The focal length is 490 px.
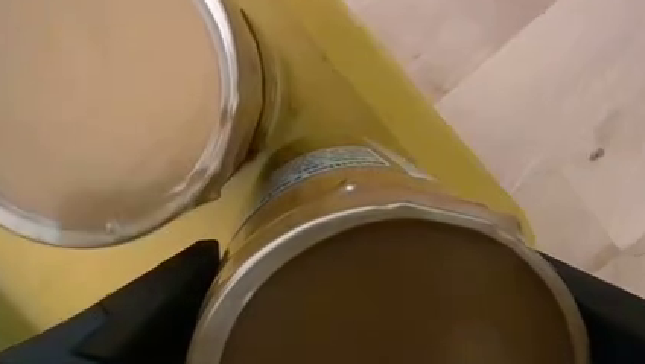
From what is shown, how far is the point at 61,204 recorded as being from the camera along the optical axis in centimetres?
8.2

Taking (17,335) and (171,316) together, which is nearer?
(171,316)

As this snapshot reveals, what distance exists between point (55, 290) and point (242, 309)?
17.3 centimetres

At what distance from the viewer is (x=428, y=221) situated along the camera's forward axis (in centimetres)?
6.8

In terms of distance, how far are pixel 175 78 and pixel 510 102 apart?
144 millimetres

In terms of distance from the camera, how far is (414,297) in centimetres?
6.8

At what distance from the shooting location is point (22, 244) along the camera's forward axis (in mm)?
201

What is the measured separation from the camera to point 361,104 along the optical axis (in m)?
0.19

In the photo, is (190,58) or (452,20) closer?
(190,58)

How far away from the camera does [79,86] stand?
8.0 cm

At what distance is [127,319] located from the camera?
6.9 cm

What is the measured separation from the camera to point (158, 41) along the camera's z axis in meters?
0.08

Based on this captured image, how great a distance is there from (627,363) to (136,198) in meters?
0.08

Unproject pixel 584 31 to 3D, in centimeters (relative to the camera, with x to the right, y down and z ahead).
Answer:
(9.7, -5.6, 18.4)

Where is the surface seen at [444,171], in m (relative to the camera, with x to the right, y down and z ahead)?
(0.047, -0.004, 0.193)

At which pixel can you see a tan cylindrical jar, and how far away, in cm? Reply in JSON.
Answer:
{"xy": [390, 317], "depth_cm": 6.9}

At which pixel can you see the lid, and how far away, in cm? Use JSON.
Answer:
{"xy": [227, 305], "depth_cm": 6.6}

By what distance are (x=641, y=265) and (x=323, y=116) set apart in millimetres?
139
